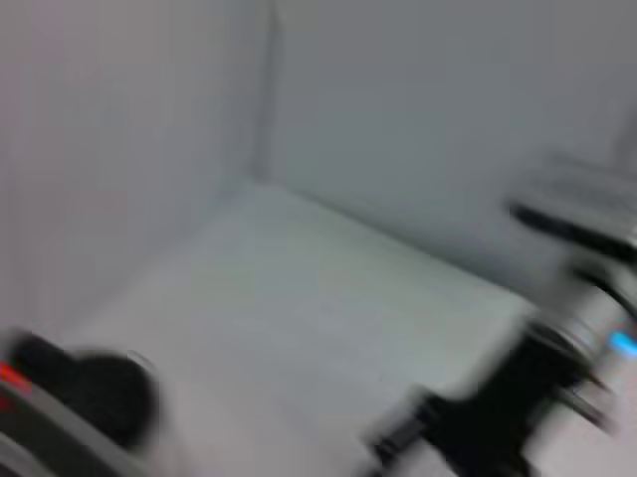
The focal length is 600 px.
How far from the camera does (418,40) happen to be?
0.644 metres

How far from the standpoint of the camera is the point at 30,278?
0.489 metres

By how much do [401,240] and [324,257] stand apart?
0.118 meters

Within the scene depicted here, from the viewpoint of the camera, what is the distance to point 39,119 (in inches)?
17.13

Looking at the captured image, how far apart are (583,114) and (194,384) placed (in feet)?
1.534

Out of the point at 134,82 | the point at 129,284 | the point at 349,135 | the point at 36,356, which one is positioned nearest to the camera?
the point at 36,356

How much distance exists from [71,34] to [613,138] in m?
0.520

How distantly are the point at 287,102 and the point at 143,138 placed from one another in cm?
23.0

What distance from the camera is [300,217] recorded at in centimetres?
75.1

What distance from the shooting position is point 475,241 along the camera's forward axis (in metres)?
0.742

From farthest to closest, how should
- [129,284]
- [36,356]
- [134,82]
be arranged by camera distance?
[129,284], [134,82], [36,356]

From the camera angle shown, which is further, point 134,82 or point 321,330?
point 321,330

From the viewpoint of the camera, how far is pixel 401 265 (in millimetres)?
718

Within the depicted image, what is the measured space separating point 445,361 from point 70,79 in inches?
16.79

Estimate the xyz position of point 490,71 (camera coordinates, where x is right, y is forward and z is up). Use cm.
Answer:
(18.5, 63.5, 17.9)

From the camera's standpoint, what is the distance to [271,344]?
582 millimetres

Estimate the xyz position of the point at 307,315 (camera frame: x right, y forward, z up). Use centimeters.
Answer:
(-0.5, 62.1, -7.5)

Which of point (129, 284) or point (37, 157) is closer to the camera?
point (37, 157)

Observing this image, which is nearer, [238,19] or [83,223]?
[83,223]

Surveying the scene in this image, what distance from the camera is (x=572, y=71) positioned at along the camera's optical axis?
1.997ft

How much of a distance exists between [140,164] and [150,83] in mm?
76

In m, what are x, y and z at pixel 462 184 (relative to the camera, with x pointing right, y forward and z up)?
(0.176, 0.710, 0.068)

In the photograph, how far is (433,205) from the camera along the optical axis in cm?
73.7
